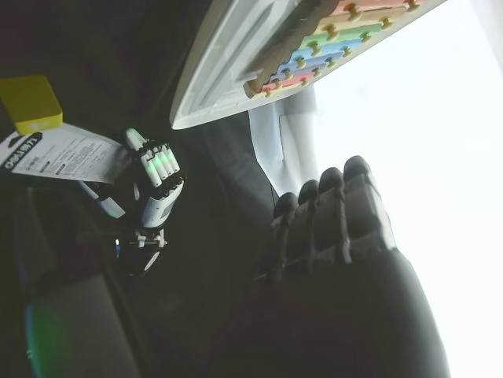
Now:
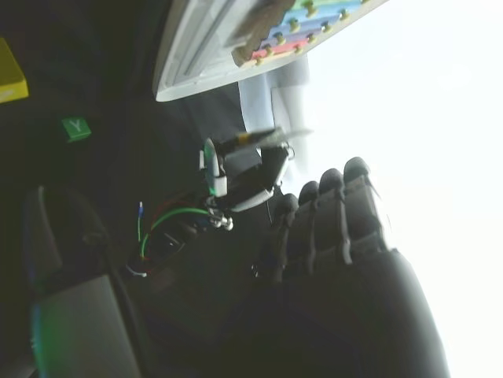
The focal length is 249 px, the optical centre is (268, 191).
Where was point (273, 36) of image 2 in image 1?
[282, 72]
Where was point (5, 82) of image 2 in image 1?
[46, 115]
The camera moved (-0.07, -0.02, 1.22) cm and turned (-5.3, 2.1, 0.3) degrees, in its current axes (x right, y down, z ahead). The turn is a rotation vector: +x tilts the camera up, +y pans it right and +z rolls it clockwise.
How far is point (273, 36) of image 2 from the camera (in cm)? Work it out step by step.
Same point in image 1: (282, 72)
Lens distortion: small
With the camera's turn undone = (282, 72) rotated by (5.3, -2.1, -0.3) degrees = (273, 42)
Disparity in y = 42 - 36 = 6 px, too small to triangulate
Depth ~ 22.8 cm
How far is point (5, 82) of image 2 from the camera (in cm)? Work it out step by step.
Same point in image 1: (46, 115)
Lens distortion: too large to triangulate
Depth ~ 13.5 cm
